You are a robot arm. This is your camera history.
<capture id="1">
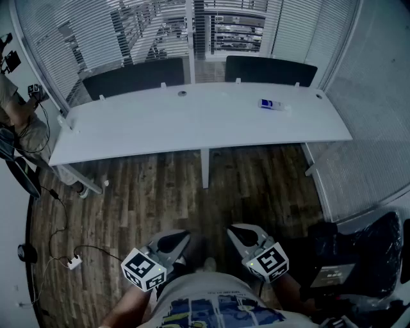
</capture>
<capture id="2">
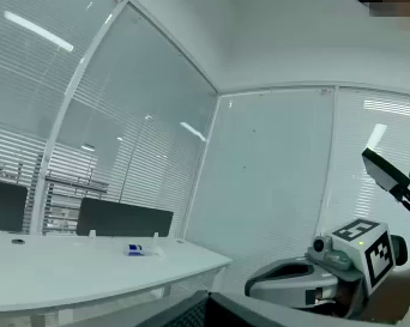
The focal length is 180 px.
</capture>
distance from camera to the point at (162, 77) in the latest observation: 5ft
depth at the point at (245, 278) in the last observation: 4ft
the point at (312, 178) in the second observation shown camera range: 4ft
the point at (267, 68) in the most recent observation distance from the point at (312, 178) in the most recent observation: 4ft
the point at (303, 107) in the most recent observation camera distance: 5ft
